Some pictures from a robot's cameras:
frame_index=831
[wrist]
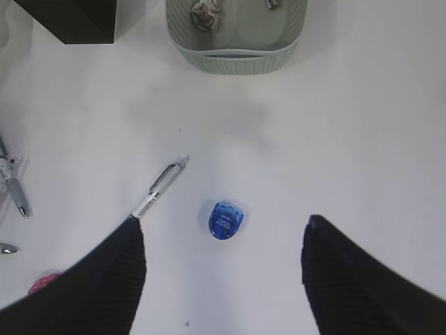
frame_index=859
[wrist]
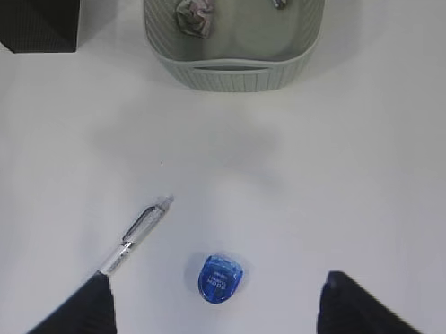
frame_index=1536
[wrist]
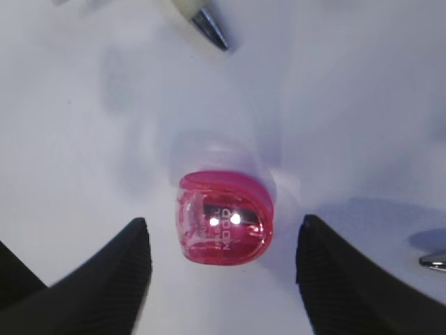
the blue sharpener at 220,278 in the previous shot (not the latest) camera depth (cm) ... 40.0
